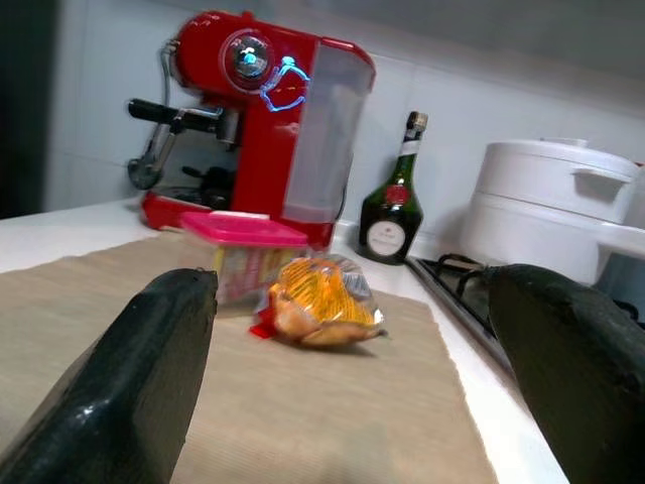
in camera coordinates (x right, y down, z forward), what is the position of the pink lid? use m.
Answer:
[-0.070, -0.009, 0.277]
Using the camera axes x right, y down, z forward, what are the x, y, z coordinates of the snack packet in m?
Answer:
[-0.001, 0.041, 0.267]
